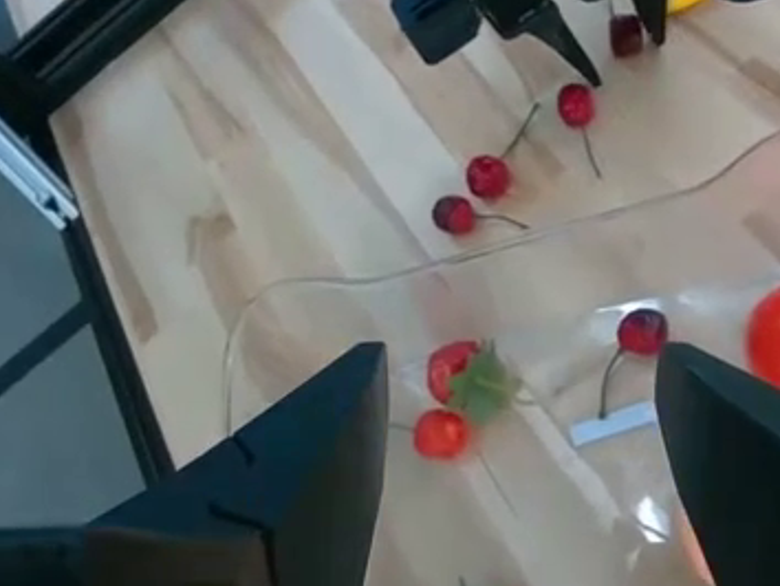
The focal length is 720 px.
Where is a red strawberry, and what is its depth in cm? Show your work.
Location: (448, 360)
Edges: (432, 390), (460, 342)
Span in pixels = sqrt((460 - 432)^2 + (390 - 342)^2) = 56 px
True span ≈ 2.5 cm
Distance from the camera = focal length * true span / span in pixels = 720 * 2.5 / 56 = 32.1 cm
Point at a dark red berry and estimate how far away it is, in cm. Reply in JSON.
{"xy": [455, 212], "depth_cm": 37.7}
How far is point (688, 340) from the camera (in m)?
0.33
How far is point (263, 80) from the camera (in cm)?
49.2
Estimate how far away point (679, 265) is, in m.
0.34
